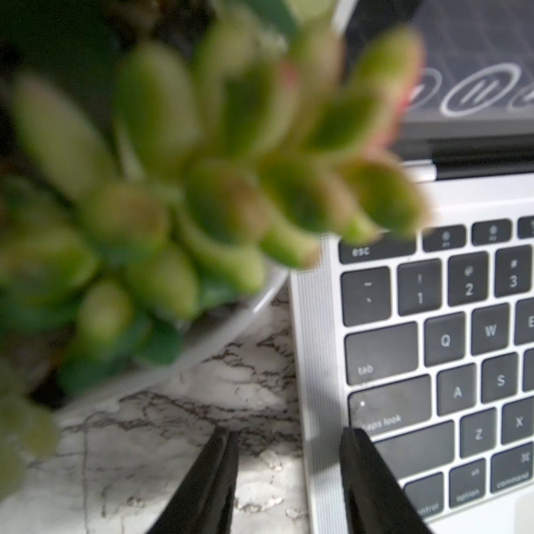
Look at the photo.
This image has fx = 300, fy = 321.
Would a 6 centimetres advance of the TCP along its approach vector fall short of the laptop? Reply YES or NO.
NO.
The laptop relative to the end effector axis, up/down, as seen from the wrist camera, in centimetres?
1.4 centimetres up.
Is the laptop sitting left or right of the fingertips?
Right.
